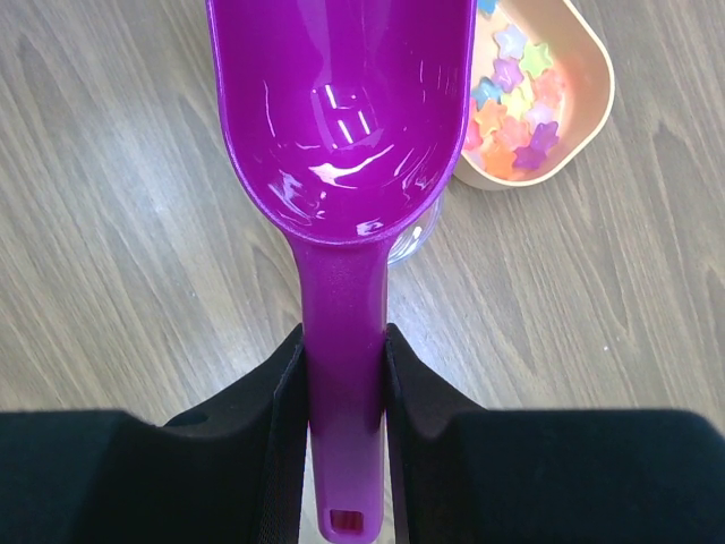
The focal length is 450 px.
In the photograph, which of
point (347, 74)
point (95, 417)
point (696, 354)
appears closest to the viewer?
point (95, 417)

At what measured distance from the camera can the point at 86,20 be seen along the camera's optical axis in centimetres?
25.6

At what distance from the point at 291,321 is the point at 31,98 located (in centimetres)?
20.0

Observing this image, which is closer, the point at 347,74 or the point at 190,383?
the point at 347,74

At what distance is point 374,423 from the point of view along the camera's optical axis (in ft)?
0.407

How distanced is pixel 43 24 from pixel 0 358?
19.8cm

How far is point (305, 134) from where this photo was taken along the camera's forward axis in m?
0.113

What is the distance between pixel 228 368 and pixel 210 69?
7.20 inches

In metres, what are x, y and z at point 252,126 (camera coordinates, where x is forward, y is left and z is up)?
(0.109, 0.028, 0.036)

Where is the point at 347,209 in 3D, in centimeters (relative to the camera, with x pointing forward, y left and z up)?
(11.0, 0.5, 1.6)

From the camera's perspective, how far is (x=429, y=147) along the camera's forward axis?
109 millimetres

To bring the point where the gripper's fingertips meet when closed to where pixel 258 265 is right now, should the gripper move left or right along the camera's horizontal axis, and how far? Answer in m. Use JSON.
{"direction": "left", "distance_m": 0.060}

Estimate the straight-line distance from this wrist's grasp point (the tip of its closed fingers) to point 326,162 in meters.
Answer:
0.060

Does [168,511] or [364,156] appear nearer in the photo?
[168,511]

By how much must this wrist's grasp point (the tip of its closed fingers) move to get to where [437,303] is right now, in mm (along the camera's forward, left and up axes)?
(142, -53, 1)

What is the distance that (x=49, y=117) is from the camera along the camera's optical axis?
257 mm

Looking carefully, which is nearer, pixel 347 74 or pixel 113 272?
pixel 347 74

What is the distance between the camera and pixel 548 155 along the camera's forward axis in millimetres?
275

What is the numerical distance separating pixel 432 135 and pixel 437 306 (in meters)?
0.193

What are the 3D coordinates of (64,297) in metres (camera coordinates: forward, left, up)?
(0.266, 0.182, -0.014)

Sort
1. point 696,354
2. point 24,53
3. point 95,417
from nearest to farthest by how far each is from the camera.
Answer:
point 95,417
point 24,53
point 696,354

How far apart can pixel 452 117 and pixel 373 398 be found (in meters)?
0.076

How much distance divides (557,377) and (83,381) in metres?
0.308

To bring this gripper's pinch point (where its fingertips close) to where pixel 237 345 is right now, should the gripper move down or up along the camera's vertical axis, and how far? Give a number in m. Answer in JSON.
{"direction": "down", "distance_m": 0.025}

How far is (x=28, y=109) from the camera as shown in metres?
0.256

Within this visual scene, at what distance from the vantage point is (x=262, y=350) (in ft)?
0.922

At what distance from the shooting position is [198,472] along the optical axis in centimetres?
4.8
